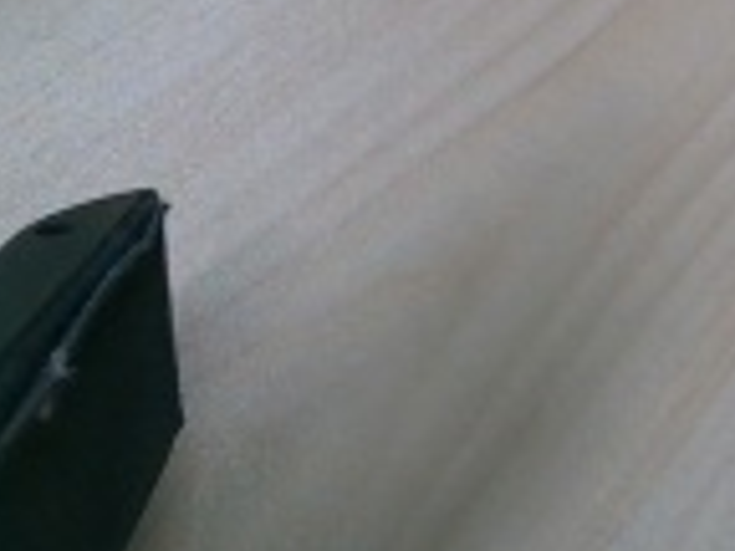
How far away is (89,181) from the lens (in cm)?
12.2

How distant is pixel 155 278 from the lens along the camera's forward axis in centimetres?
9.0

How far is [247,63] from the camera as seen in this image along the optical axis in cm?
13.0

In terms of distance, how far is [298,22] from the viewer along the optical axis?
0.435 ft

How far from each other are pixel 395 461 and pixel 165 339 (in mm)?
37

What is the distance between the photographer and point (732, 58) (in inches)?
5.73

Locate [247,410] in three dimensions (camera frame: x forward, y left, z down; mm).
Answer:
(120, 12, 14)

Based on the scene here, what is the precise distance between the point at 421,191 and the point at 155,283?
0.156 feet

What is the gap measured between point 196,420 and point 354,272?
0.077 ft

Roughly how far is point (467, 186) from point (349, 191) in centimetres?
1.4

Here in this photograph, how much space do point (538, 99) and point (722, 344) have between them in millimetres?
38

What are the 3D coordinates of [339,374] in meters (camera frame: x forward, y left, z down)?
(0.123, 0.003, 0.011)

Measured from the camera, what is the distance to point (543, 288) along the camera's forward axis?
131 mm

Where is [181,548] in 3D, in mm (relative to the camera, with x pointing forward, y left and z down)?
(115, 18, 27)

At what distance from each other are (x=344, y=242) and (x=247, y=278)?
12mm

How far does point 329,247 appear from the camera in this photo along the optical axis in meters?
0.13

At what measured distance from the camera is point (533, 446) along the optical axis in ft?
0.41

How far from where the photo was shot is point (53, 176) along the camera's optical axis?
12.2cm
